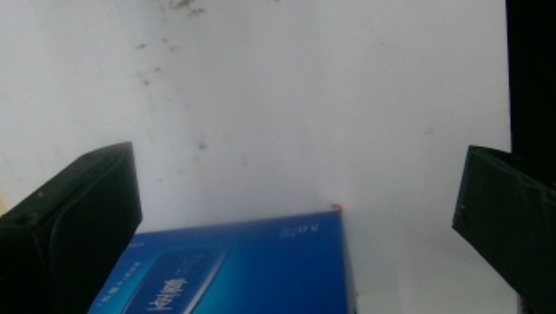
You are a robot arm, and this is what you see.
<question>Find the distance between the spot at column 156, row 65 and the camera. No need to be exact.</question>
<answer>The depth is 31 centimetres.</answer>
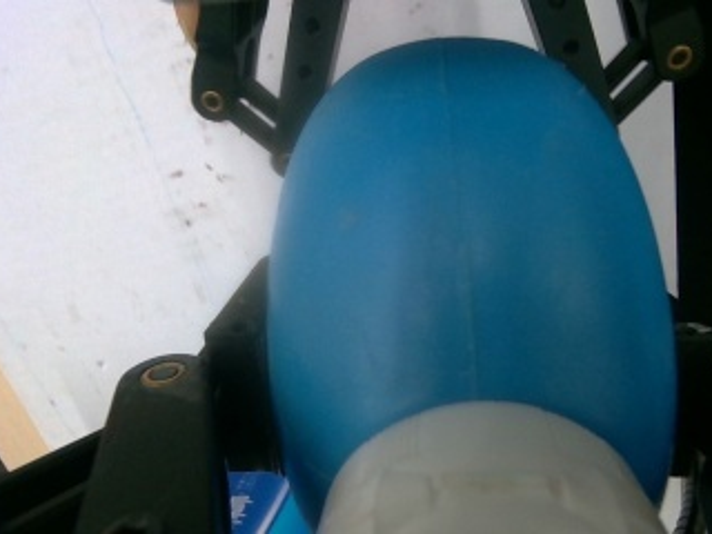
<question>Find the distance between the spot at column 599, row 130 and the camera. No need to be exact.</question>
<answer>The depth is 7 centimetres.</answer>
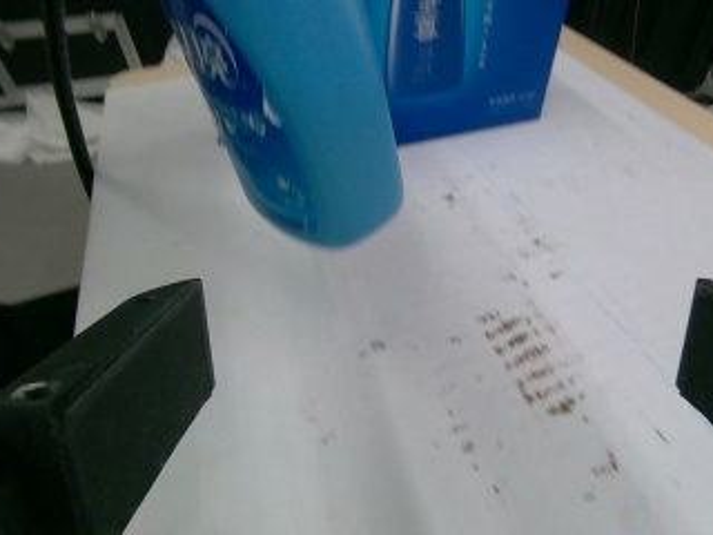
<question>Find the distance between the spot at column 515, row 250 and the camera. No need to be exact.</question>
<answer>The depth is 32 centimetres.</answer>
